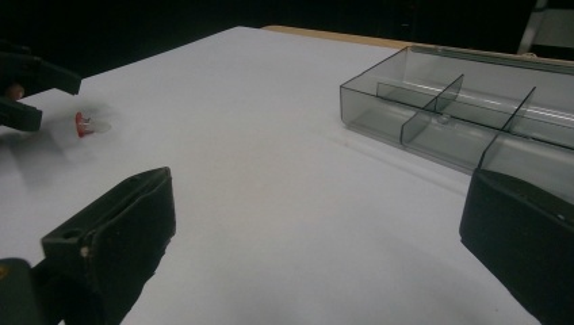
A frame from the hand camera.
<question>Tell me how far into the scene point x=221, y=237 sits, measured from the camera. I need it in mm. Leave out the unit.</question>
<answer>197</answer>
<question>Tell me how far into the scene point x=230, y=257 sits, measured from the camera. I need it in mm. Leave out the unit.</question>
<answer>184</answer>
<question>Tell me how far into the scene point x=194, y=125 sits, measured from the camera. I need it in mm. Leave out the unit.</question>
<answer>322</answer>
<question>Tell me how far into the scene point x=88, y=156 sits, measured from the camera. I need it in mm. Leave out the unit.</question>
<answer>297</answer>
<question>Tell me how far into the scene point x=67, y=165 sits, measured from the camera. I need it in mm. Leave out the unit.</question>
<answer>288</answer>
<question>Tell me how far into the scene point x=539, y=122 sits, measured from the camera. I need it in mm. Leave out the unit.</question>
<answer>250</answer>
